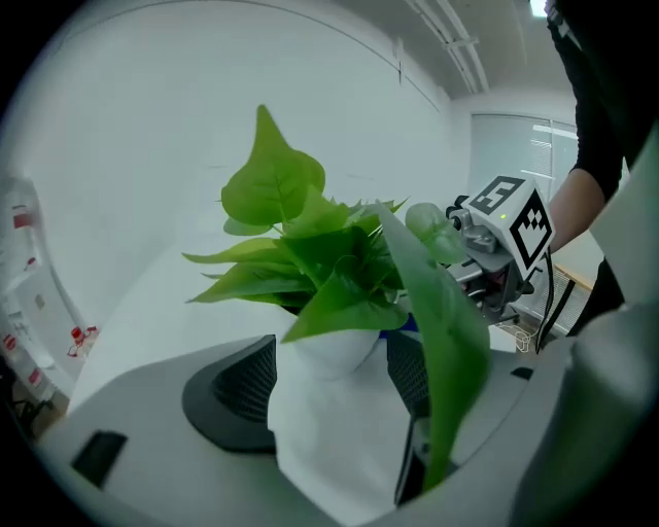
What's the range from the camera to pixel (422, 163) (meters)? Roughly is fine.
It's 1.32 m away.
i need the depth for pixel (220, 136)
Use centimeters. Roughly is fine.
I'd estimate 49 cm.
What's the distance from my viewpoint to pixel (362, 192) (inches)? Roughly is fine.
The camera is 41 in from pixel (362, 192).
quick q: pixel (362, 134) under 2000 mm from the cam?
yes
